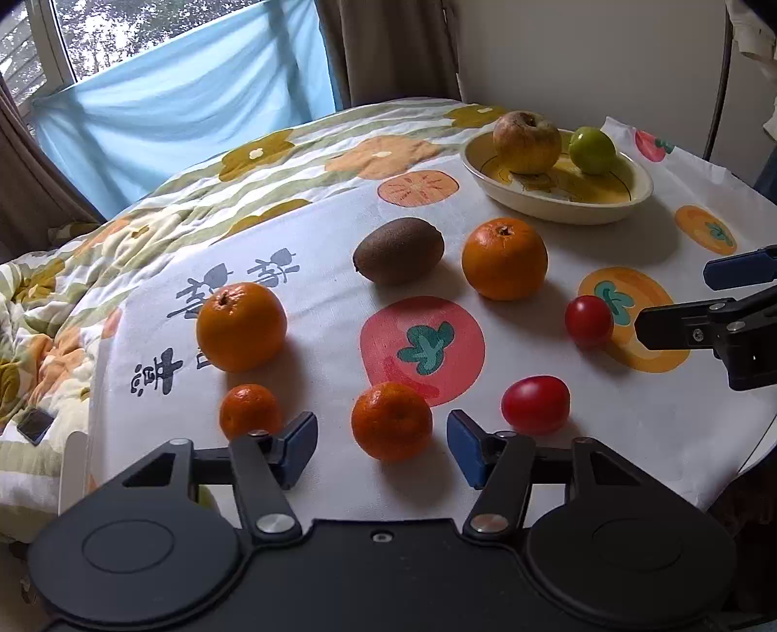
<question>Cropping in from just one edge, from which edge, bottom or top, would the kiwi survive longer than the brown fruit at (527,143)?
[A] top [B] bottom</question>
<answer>[A] top</answer>
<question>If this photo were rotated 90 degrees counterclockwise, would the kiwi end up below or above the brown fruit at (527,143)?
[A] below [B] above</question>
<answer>[A] below</answer>
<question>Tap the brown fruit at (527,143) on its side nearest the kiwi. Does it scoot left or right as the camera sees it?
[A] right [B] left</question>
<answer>[A] right</answer>
